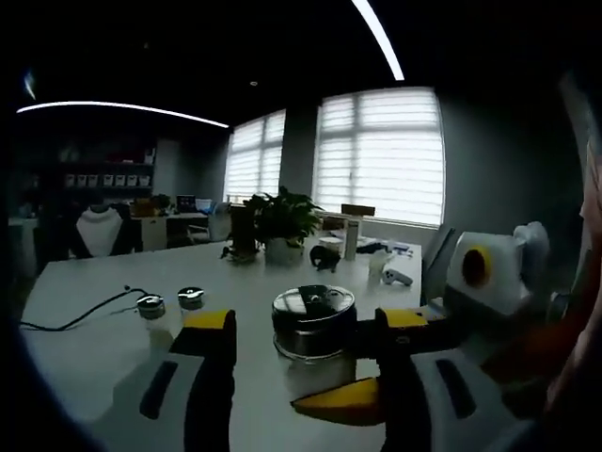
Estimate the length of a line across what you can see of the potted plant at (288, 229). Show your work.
Physical span ≈ 33.0 cm
Edges: (278, 195), (298, 261)
Span in the image = √((298 - 278)² + (261 - 195)²) = 69 px
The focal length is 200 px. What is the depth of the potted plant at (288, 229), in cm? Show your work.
Distance = focal length × physical span / span in the image = 200 × 33.0 / 69 = 95.7 cm
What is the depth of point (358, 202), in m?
2.407
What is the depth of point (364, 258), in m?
1.122
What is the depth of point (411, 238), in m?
1.995
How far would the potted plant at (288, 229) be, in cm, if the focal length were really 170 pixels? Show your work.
Distance = focal length × physical span / span in the image = 170 × 33.0 / 69 = 81.3 cm
